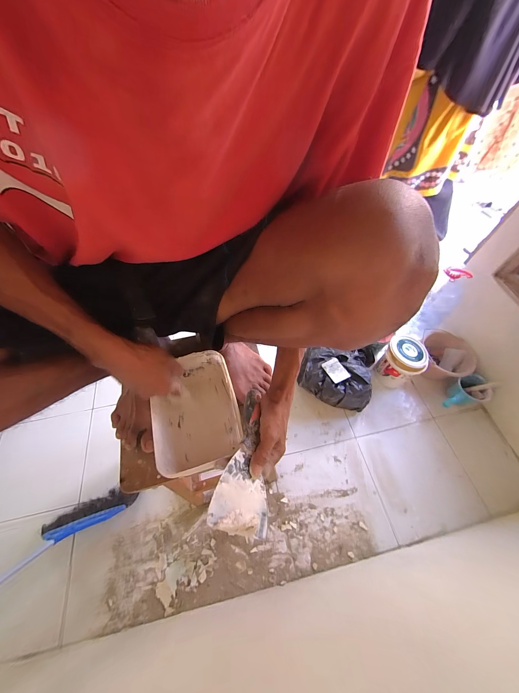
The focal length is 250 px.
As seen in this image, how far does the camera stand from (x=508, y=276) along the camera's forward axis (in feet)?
3.51

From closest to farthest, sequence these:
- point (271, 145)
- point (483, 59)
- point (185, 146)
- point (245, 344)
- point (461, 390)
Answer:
point (185, 146)
point (271, 145)
point (245, 344)
point (483, 59)
point (461, 390)

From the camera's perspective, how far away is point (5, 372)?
0.25m

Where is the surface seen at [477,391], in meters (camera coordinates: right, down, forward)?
(1.050, 0.219, 1.186)

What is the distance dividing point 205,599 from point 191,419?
32.63 inches

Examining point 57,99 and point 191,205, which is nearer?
point 57,99

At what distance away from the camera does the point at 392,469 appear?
105.2 centimetres

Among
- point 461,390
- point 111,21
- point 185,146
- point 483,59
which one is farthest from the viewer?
point 461,390

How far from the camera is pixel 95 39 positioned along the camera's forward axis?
4.36 inches

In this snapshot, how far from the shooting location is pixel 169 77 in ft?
0.41

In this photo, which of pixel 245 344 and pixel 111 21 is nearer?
pixel 111 21

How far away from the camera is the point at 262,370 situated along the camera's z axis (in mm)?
518

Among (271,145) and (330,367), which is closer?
(271,145)

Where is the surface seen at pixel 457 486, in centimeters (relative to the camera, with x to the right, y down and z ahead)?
(82.4, 58.4, 102.1)

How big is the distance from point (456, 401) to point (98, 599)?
1618 millimetres

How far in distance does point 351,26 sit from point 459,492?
4.601 feet

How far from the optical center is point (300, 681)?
725 mm

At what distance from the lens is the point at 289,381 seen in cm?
38.3

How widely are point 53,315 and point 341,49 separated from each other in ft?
1.07

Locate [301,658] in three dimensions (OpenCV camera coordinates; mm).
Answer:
(128, 963, 758)

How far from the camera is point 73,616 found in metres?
0.84

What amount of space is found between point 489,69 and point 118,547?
220.1cm

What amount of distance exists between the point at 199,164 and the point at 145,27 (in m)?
0.07
